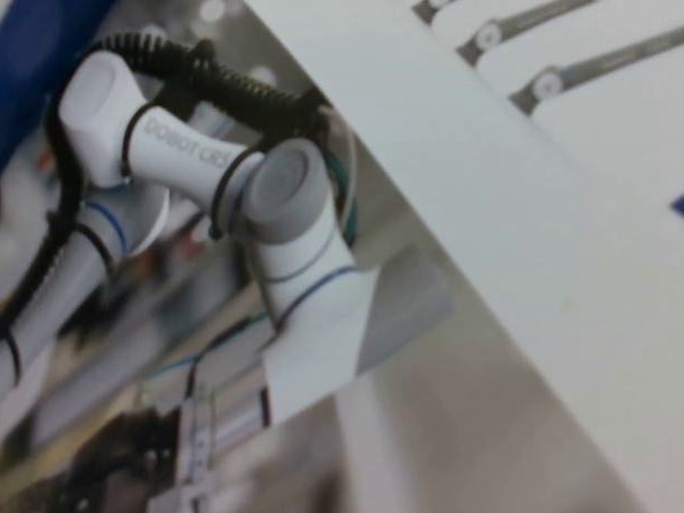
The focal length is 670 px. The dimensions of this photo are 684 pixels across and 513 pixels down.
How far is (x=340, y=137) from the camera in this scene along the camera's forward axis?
139mm

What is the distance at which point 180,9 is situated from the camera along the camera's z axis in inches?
6.09

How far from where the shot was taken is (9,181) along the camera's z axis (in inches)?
7.01

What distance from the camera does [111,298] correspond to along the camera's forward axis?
169 millimetres

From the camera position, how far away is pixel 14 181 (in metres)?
0.178

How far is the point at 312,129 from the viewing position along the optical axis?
0.139m

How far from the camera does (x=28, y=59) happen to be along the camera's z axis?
17.2cm

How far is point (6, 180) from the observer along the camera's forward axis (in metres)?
0.179

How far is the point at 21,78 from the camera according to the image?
6.84 inches
